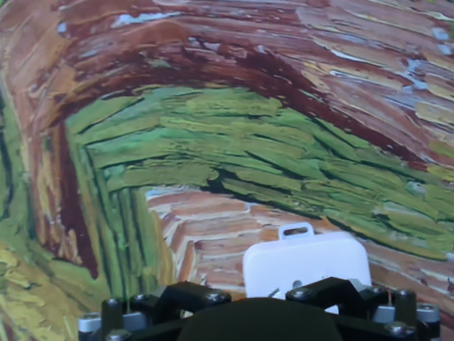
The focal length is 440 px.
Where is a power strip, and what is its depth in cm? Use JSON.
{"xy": [307, 262], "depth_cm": 25.3}
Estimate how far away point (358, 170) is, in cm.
28.5
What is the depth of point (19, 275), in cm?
27.6
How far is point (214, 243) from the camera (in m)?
0.28
